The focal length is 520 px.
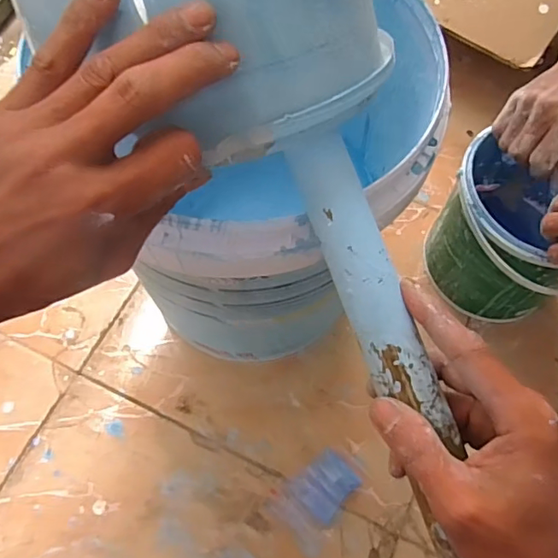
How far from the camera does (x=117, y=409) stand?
2.047 ft

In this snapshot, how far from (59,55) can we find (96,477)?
0.500m

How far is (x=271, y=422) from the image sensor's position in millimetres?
613

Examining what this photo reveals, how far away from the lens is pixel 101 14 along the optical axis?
8.33 inches

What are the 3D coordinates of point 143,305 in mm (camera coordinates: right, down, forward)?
(-167, 31, 672)

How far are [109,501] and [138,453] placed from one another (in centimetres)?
5.2

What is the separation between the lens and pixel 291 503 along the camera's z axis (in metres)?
0.583

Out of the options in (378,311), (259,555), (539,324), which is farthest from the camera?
(539,324)

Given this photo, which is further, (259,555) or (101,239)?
(259,555)

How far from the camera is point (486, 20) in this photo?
726 millimetres

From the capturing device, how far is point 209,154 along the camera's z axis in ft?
0.766

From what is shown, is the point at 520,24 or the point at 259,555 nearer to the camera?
the point at 259,555

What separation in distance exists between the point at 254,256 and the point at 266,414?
32.3 cm

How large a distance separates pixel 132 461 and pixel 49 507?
9.0 centimetres

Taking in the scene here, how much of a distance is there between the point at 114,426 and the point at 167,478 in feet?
0.269

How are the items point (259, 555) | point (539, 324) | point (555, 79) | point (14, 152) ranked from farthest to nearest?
1. point (539, 324)
2. point (259, 555)
3. point (555, 79)
4. point (14, 152)

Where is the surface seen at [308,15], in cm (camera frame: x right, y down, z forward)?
(1.3, -12.1, 23.1)

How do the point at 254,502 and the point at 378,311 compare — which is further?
the point at 254,502

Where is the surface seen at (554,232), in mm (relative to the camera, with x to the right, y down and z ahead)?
(249, -42, 458)

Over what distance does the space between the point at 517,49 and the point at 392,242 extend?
0.335 m

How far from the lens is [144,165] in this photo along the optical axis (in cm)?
20.9

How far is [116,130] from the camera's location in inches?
7.82

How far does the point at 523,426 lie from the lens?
0.814 feet
